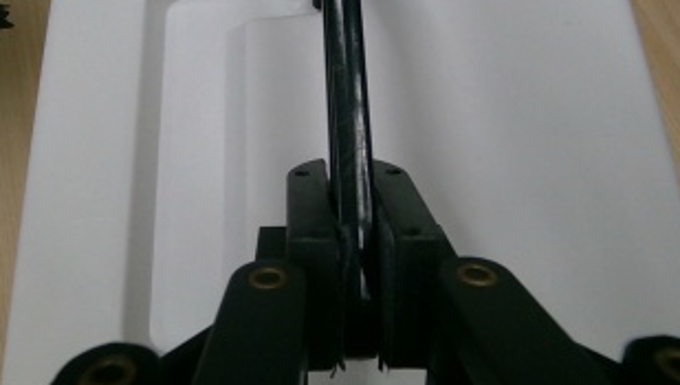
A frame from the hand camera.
Find the difference in distance from the camera, point (1, 53) versus point (108, 12).
a. 15 centimeters
b. 23 centimeters
c. 10 centimeters
a
how far apart point (183, 42) and point (108, 12)
A rough figure will do.
3 centimeters
What is the distance between the camera and point (447, 280)?
a. 12 centimeters
b. 7 centimeters
b
Point (306, 260) and point (447, 280): distance?
a. 1 centimeter
b. 2 centimeters
b
At what distance from the camera does point (304, 38) appear?
a. 15 centimeters
b. 24 centimeters
a
What's the distance from my viewpoint to point (306, 201)?
a. 9 centimeters
b. 4 centimeters
a
Looking at this photo, what's the depth of point (183, 42)?
a. 7 centimeters
b. 32 centimeters
c. 15 centimeters
c
